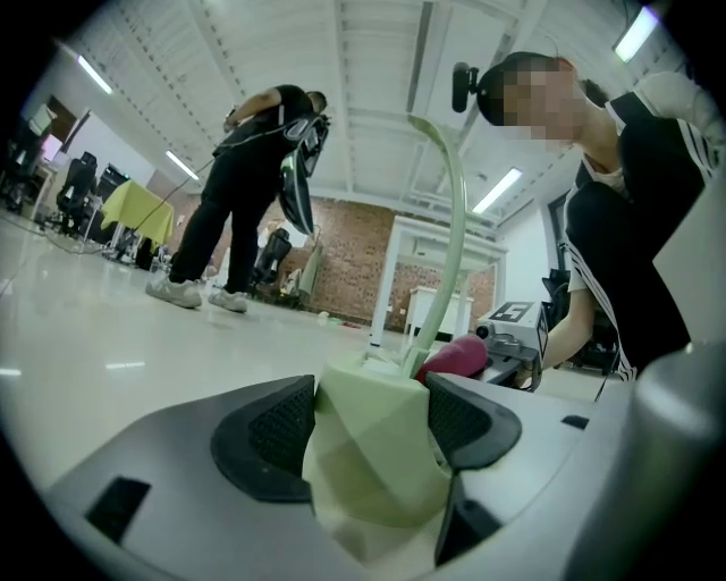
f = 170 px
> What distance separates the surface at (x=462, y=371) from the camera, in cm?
About 14.0 centimeters.
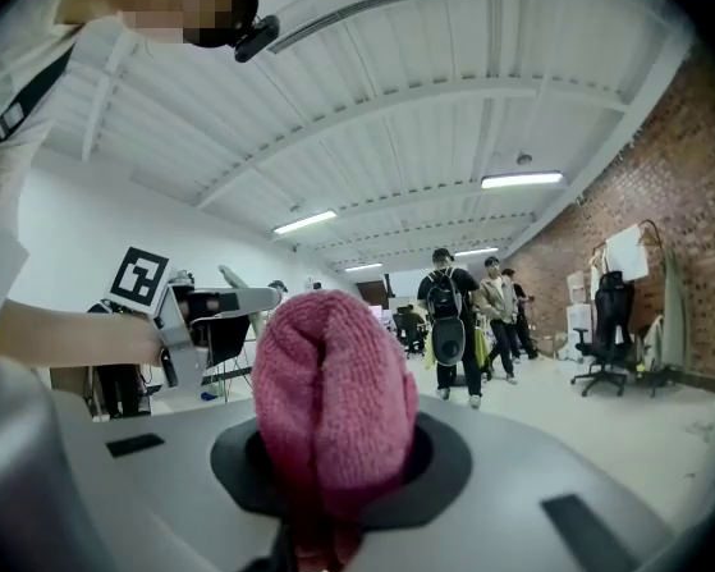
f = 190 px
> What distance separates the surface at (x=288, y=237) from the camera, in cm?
About 439.2 centimeters.
